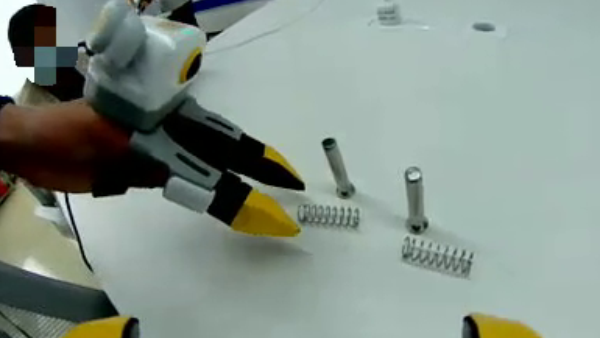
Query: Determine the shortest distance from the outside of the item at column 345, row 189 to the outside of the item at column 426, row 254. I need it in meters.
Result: 0.073
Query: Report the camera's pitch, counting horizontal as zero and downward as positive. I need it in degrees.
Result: 40
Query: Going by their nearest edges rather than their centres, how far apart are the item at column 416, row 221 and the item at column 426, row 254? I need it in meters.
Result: 0.012
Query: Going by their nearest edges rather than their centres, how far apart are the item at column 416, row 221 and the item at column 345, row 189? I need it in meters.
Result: 0.059
